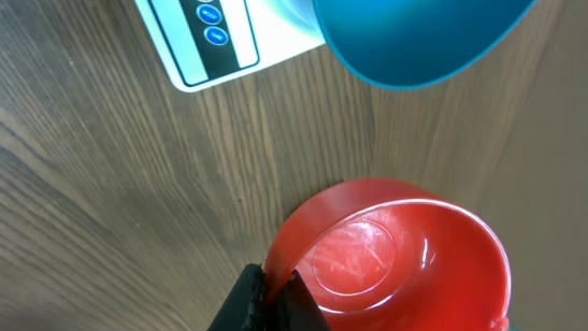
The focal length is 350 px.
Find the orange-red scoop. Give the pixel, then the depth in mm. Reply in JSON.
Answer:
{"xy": [393, 262], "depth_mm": 109}

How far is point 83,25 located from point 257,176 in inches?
7.75

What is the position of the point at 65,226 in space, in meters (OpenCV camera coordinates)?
(-0.189, 0.050, 0.278)

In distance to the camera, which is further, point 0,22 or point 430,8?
point 430,8

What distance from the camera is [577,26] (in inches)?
16.05

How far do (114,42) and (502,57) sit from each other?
41.9 centimetres

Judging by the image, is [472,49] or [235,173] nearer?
[472,49]

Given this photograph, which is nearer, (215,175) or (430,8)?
(430,8)

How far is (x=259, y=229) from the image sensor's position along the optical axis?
40.1 centimetres

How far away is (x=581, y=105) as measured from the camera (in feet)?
1.447

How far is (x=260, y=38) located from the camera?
0.236m

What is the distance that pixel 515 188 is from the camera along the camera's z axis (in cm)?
58.7

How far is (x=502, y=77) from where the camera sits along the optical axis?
44.7cm

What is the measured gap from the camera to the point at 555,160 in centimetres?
50.2

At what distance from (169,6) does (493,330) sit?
0.216m

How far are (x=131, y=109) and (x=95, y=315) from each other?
24.8 centimetres

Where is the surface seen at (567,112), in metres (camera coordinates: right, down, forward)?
(0.348, -0.068, 0.460)

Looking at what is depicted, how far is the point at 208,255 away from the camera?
38.6cm
